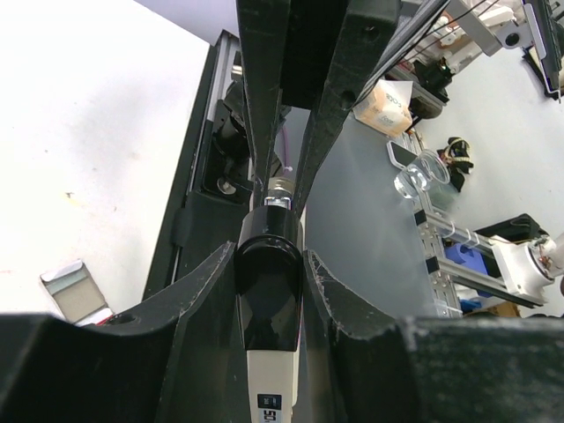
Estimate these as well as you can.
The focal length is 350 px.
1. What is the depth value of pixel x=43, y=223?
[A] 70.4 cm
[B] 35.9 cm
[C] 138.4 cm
B
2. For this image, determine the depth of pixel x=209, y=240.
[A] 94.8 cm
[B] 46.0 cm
B
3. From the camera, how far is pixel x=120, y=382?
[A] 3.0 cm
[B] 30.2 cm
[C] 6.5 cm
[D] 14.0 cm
A
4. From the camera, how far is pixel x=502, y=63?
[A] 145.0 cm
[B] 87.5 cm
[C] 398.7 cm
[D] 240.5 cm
D
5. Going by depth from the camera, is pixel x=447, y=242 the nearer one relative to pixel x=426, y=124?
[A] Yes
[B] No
A
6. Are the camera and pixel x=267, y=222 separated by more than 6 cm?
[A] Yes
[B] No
A
